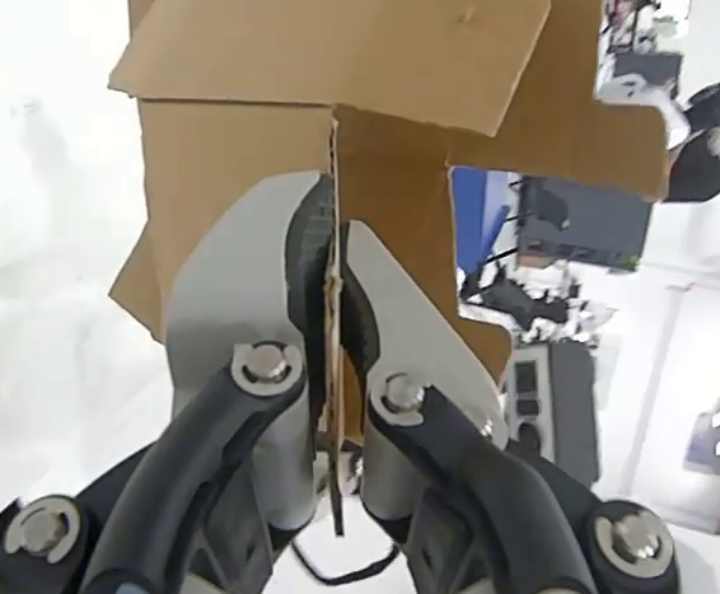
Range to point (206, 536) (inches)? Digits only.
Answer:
3.0
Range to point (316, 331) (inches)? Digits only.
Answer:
4.5
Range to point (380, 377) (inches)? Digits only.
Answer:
3.6
